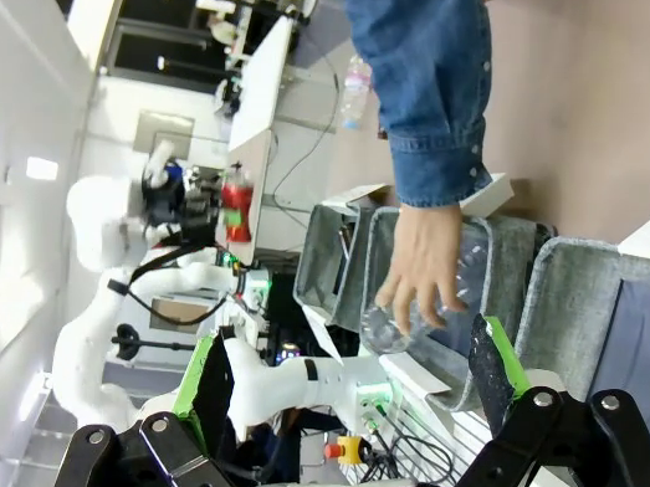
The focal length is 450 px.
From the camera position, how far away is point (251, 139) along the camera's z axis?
7.662 feet

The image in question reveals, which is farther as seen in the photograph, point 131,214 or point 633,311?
point 131,214

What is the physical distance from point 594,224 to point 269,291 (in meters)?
1.696

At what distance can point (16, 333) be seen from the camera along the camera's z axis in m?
3.332

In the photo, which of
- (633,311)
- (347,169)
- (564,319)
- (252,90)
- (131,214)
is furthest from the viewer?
(252,90)

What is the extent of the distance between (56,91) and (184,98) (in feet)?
6.083

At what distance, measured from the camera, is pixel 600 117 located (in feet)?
1.377

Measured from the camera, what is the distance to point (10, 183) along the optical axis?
2991 millimetres

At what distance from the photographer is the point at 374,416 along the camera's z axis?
0.981 metres

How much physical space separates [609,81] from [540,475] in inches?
16.23

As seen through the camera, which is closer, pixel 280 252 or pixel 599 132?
pixel 599 132

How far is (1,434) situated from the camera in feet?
9.259

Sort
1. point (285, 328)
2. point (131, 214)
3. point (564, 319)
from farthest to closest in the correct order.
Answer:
point (285, 328)
point (131, 214)
point (564, 319)

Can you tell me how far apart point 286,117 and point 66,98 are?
3.189 meters

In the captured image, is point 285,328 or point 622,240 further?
point 285,328

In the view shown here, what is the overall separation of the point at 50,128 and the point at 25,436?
294.5 cm

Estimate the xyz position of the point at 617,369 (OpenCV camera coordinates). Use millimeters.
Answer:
(285, 125, 367)

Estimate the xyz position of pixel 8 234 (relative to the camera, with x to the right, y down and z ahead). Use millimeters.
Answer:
(-2588, -60, 3062)

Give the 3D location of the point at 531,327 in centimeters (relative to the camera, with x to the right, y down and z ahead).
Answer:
(19.0, 7.9, 38.5)

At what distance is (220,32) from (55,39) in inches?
89.13

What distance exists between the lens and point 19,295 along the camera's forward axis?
3412 millimetres

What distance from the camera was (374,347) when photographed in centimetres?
68.0

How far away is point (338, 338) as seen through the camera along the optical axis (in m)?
0.844
